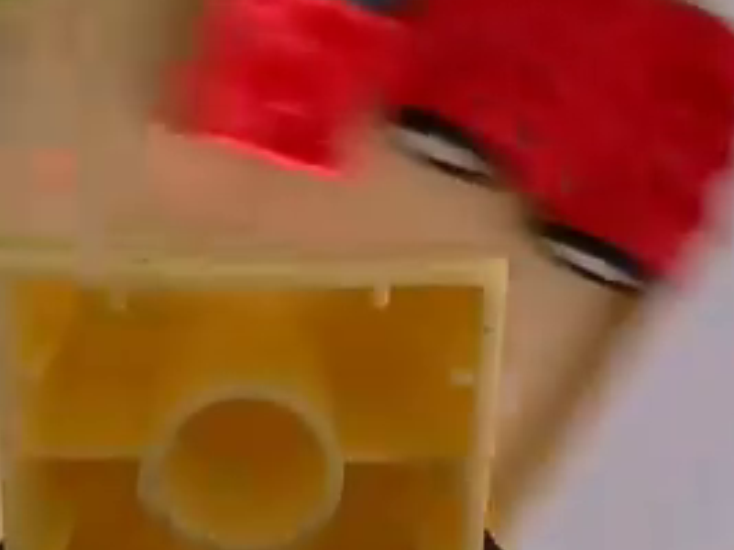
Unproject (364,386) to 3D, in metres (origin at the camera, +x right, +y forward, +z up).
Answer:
(0.000, 0.077, -0.008)

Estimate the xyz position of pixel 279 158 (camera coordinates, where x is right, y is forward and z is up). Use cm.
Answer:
(-1.7, 19.8, 2.2)

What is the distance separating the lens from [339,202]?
230 mm

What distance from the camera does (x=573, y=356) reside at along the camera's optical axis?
0.267 metres

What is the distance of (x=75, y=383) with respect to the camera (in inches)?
2.90

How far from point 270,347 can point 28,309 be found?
0.017 metres

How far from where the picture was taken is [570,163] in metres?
0.227

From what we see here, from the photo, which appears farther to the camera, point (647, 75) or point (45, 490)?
point (647, 75)

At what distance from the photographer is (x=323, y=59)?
0.198 metres

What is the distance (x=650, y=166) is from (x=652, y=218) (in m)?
0.011

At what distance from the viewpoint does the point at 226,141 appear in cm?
19.3

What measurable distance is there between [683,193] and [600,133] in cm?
2.9

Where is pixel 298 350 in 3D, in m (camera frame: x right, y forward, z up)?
(-0.005, 0.076, -0.005)

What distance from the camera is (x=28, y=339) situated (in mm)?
72

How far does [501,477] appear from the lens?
10.36 inches

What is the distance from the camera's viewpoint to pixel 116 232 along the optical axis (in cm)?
20.7

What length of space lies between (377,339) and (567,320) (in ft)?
0.633

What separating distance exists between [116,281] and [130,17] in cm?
14.2

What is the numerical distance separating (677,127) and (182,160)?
0.109 m

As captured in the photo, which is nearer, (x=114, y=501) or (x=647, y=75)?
(x=114, y=501)
